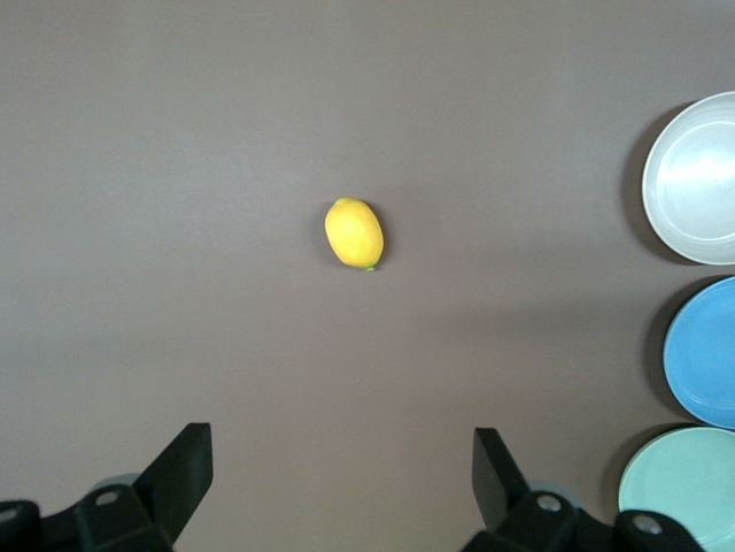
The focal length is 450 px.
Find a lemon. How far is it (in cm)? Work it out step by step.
Position in the image: (350, 223)
Edge pixels: (354, 199), (354, 266)
Apparent size = 266 - 199 = 67 px
Real size ≈ 7.8 cm
Depth = focal length * real size / apparent size = 450 * 7.8 / 67 = 52.4 cm
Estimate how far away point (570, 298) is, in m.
0.566
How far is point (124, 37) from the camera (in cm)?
54.2
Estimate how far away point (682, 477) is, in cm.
58.2
